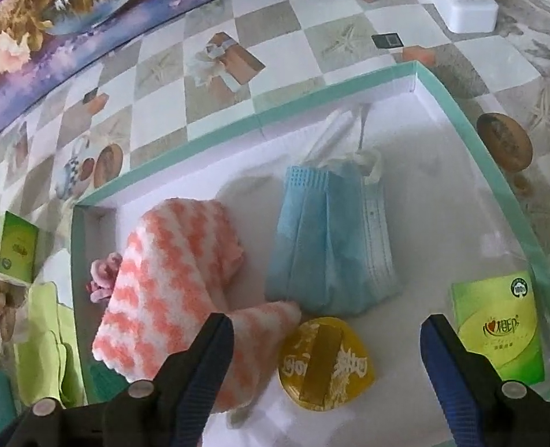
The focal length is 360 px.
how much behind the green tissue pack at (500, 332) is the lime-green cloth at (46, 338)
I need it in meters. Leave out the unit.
0.117
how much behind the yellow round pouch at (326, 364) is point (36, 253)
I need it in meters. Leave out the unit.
0.135
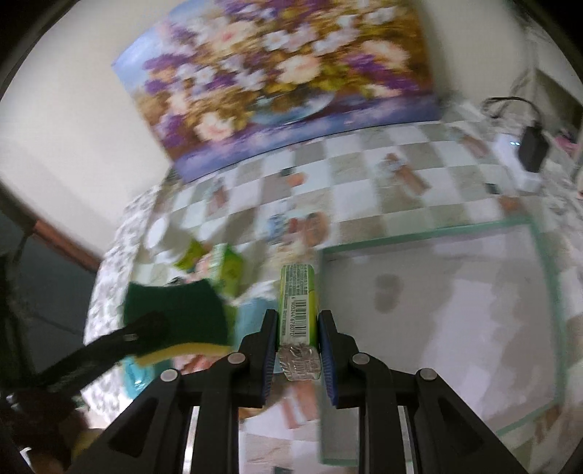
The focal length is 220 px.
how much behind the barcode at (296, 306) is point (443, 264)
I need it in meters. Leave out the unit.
0.095
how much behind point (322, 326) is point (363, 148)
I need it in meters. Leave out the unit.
0.232
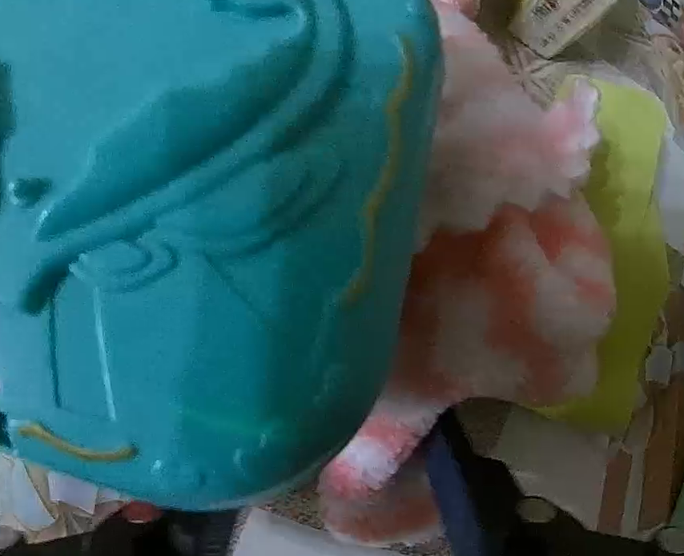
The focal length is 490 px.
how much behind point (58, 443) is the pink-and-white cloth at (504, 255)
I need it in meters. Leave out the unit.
0.038
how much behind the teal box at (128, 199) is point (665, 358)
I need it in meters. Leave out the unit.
0.113
